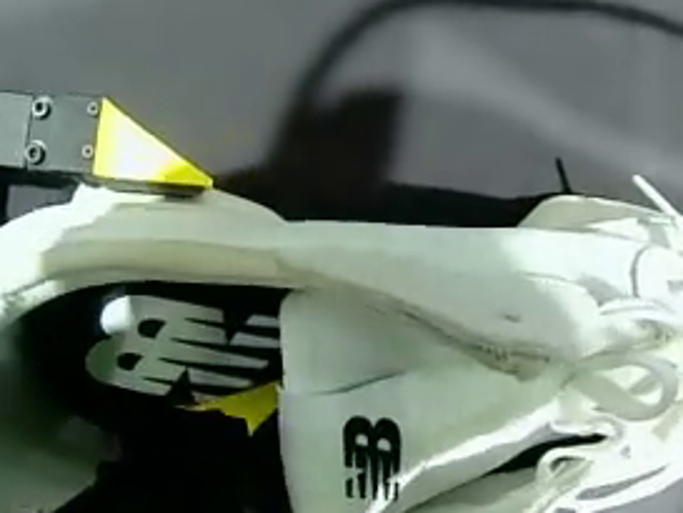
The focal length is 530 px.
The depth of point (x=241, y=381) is 14.3 centimeters.
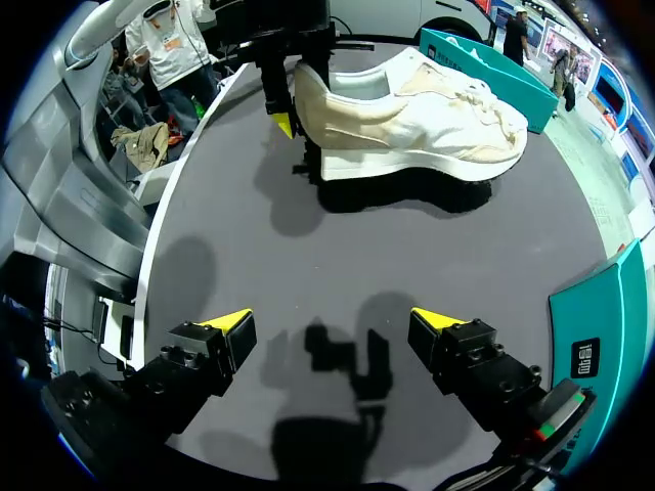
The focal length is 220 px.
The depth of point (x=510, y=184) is 27.7 centimeters.
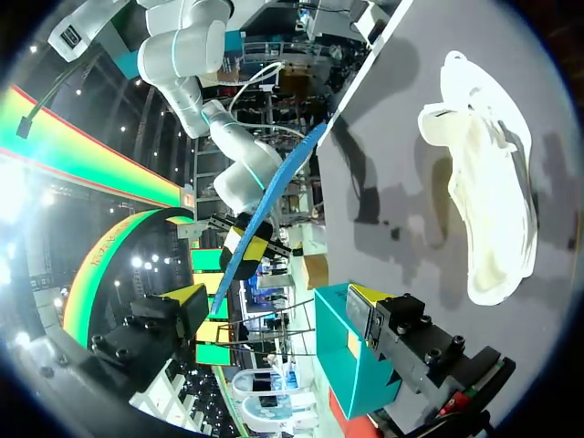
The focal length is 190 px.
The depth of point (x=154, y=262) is 479.7 centimeters.
